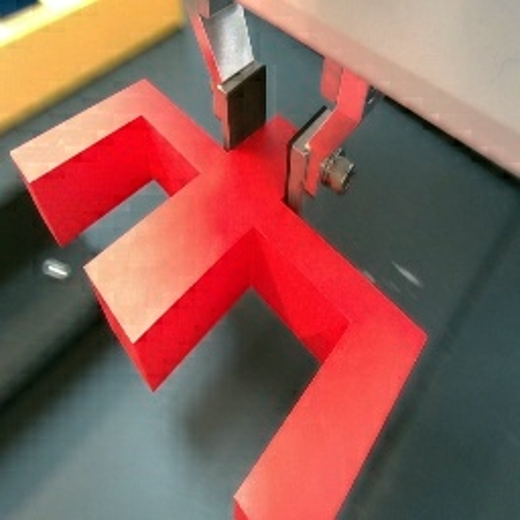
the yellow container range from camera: 283 millimeters
